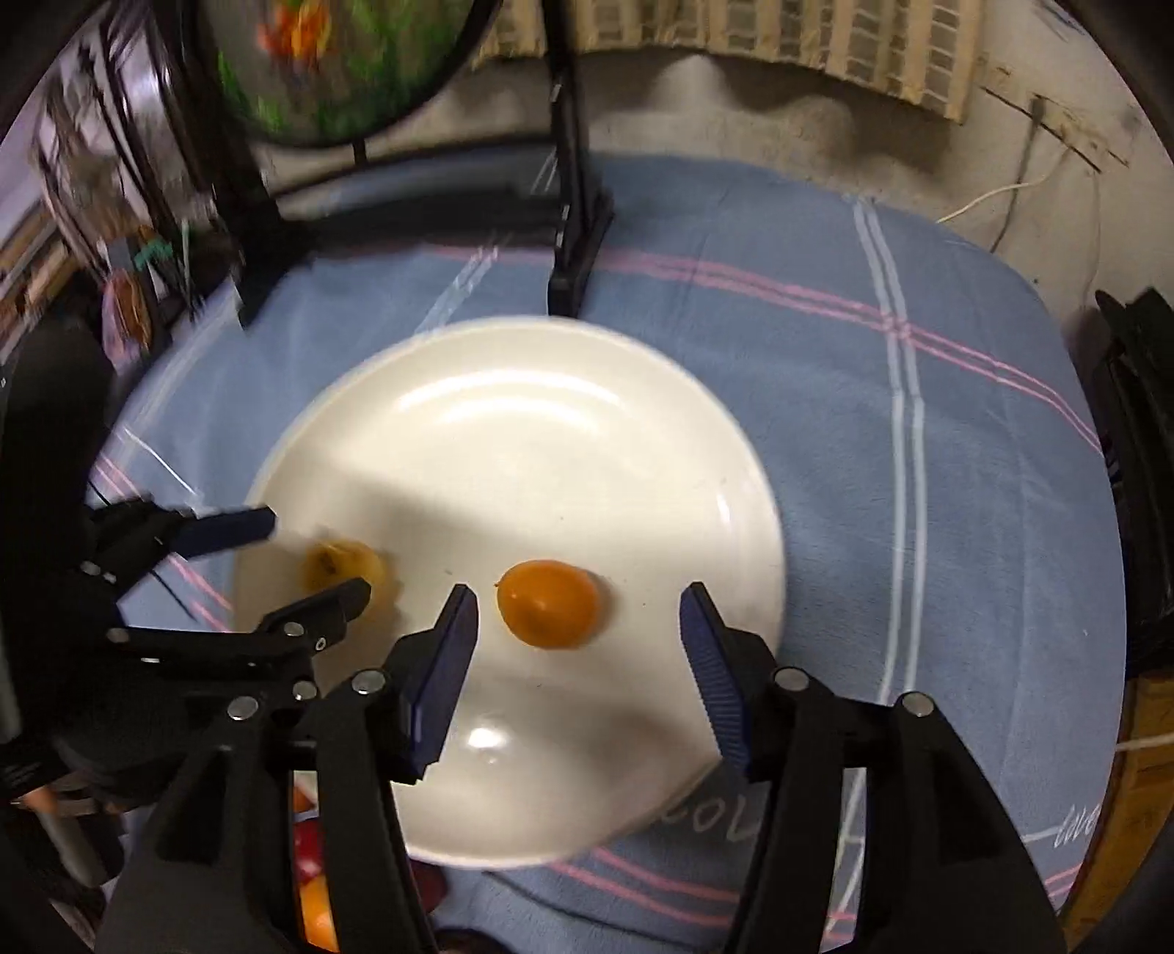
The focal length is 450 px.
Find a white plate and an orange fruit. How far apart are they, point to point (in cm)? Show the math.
White plate: at (478, 448), depth: about 22.4 cm
Orange fruit: at (548, 601), depth: about 15.6 cm
Offset across the image: about 7.1 cm
Depth offset = 22.4 - 15.6 = 6.8 cm
Total distance = sqrt(offset across the image^2 + depth offset^2) = sqrt(7.1^2 + 6.8^2) = 9.8 cm
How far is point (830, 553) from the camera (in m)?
0.176
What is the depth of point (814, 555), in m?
0.177
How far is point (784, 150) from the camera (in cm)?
64.7
